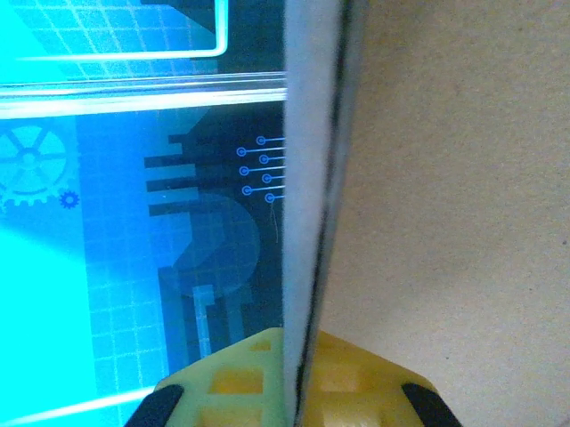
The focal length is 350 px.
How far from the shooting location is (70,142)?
0.59 m

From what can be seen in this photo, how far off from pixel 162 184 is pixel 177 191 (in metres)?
0.03

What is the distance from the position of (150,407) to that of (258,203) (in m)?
0.57

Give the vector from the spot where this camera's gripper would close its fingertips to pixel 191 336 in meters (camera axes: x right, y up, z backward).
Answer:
(-0.156, -0.162, -0.478)

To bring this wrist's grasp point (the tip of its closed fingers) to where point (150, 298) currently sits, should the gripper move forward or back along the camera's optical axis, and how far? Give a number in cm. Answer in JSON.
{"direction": "forward", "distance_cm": 47.6}

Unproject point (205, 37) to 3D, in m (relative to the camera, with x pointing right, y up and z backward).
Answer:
(-0.122, 0.271, -0.522)

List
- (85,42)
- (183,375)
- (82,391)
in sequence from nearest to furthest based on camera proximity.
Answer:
(183,375)
(85,42)
(82,391)

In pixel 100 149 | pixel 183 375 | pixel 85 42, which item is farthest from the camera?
pixel 100 149

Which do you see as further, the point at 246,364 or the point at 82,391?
the point at 82,391

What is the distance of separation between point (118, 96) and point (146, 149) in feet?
0.33

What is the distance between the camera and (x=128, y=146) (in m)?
0.61

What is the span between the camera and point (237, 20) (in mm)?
499

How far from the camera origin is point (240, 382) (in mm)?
69

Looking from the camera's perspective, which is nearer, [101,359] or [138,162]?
[101,359]

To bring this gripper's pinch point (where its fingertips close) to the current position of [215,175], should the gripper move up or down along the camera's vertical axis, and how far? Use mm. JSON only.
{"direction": "up", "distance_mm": 109}

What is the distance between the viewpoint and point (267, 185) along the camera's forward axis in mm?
638

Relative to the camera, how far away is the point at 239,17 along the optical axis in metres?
0.49

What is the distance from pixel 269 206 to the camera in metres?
0.63

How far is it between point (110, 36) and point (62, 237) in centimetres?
32.0

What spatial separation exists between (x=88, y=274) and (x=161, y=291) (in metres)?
0.12

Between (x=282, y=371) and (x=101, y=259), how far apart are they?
0.58 meters

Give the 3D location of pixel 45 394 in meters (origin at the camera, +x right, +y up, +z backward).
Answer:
(-0.362, -0.268, -0.520)

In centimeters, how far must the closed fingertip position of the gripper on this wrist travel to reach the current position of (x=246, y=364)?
2.4

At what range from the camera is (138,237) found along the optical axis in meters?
0.58

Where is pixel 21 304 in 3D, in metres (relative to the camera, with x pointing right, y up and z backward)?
(-0.410, -0.136, -0.535)

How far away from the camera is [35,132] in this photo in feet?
1.91
